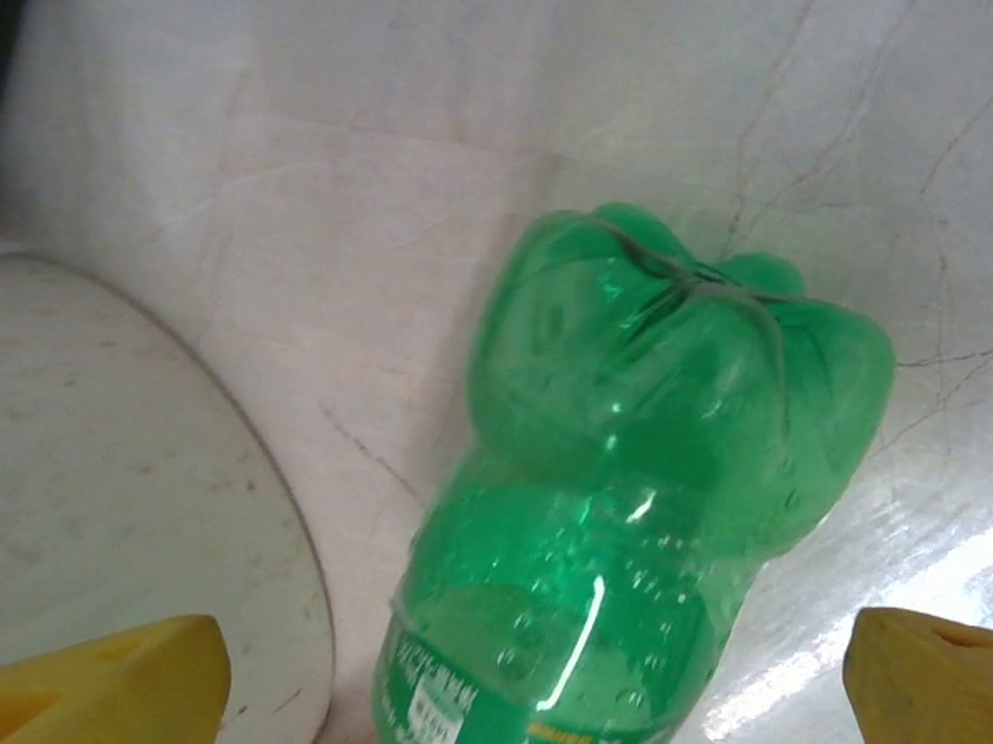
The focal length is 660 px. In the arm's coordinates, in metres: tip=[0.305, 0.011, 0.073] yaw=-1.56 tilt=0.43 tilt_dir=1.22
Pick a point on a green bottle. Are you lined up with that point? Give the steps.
Green bottle: at (674, 411)
Going straight down, the gripper lands at: (539, 641)
Error right in the image: about 0.017 m
Error up in the image: about 0.037 m
Image right, in the arm's axes = (cos(yaw), sin(yaw)) = (cos(-1.56), sin(-1.56)) = (0.011, -1.000)
Image up, in the arm's axes = (-sin(yaw), cos(yaw)) = (1.000, 0.011)
Move = error right * image right + error up * image up = 0.017 * (0.011, -1.000) + 0.037 * (1.000, 0.011) = (0.037, -0.017) m
Goal = tip + move = (0.305, 0.011) + (0.037, -0.017) = (0.342, -0.006) m
Length of the move = sqrt(0.037^2 + (-0.017)^2) = 0.041 m
Lined up (within 0.02 m)? 0.041 >= 0.02, so no
